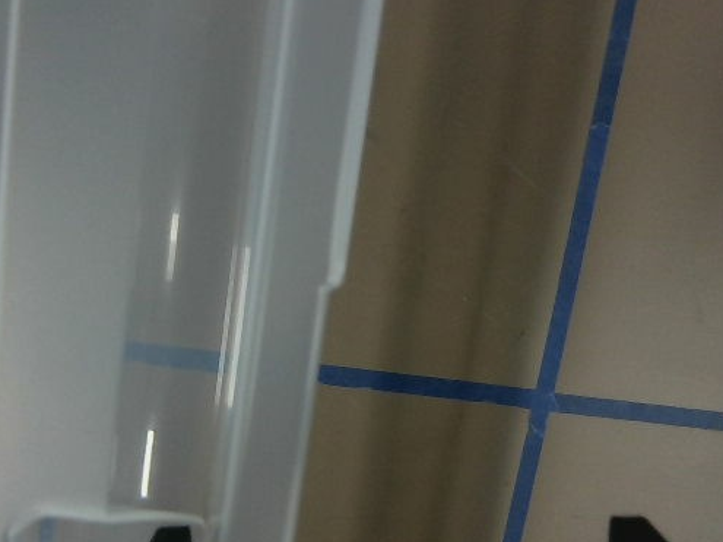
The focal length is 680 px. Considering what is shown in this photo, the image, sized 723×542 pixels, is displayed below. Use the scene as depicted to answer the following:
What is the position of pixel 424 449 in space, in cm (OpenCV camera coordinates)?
(3.1, 8.9, 33.6)

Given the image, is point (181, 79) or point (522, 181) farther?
point (522, 181)

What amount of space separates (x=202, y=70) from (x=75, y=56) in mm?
52

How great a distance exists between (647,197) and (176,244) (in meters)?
0.224

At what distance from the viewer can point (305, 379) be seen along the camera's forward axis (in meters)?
0.321

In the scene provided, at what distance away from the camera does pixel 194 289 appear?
1.008 ft

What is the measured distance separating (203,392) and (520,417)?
0.513 ft

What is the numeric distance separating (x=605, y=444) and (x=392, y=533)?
118 mm

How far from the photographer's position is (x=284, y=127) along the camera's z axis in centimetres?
30.2

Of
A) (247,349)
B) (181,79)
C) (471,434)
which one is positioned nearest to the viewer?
(181,79)

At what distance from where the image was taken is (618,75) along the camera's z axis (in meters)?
0.320

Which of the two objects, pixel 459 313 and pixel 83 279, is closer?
pixel 83 279

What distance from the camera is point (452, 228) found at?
1.051 feet

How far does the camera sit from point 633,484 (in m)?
0.355

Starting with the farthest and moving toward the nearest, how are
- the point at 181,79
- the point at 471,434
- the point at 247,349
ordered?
1. the point at 471,434
2. the point at 247,349
3. the point at 181,79

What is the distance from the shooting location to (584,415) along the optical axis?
345mm

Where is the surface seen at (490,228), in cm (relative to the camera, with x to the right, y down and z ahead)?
(6.1, -2.0, 32.3)

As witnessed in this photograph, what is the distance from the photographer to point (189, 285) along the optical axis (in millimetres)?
306

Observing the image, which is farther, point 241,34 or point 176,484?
point 176,484

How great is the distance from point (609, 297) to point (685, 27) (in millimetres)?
130

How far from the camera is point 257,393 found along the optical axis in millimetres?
319

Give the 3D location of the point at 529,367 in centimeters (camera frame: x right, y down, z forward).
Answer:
(8.3, 4.8, 33.7)

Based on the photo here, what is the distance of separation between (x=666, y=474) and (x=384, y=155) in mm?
224
